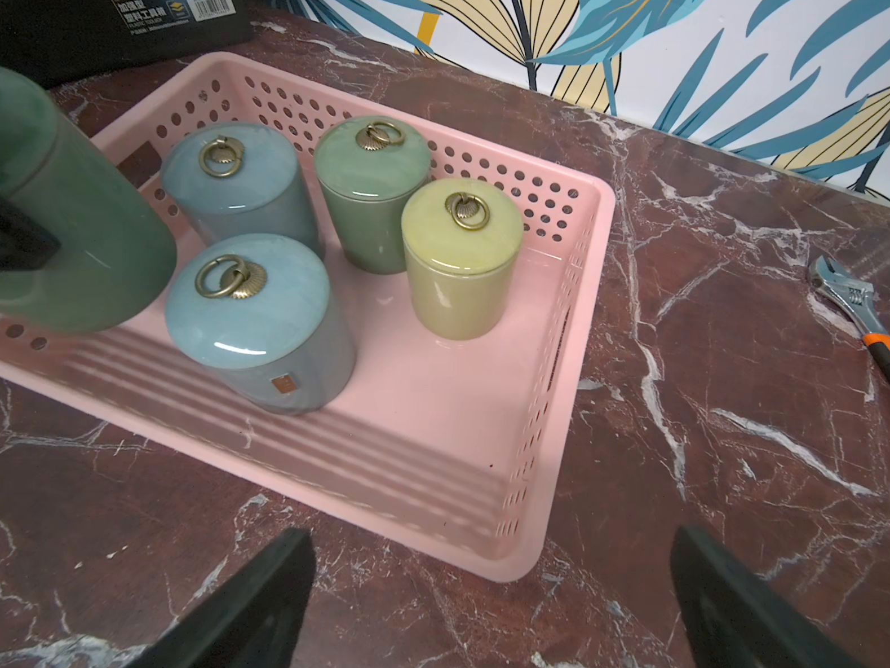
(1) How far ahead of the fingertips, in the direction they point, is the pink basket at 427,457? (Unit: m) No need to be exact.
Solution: 0.13 m
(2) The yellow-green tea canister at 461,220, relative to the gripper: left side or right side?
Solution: left
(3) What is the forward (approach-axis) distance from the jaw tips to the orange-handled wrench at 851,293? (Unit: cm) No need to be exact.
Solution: 28 cm
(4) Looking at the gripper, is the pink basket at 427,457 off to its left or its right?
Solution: left
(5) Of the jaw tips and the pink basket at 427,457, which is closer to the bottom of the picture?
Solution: the jaw tips
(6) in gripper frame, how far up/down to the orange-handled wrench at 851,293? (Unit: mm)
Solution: 47 mm down
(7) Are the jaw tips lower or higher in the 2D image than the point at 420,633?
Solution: higher
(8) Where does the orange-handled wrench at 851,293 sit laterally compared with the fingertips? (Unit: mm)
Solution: 346 mm to the right
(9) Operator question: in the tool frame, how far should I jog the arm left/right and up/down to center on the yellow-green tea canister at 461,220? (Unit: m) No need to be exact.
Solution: 0.02 m to the left, then 0.04 m up
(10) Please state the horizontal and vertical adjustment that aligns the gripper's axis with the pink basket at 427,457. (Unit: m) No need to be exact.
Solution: 0.05 m to the left, then 0.10 m down
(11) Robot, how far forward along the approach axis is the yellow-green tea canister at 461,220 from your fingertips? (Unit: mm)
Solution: 172 mm
